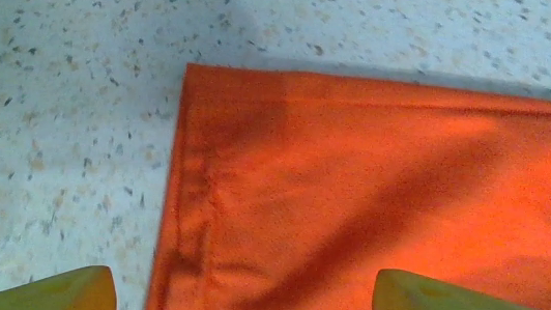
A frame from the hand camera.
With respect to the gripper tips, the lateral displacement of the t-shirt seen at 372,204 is 4.9 cm right.
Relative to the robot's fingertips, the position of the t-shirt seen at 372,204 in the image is higher.
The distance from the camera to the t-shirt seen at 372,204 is 15.2 cm.
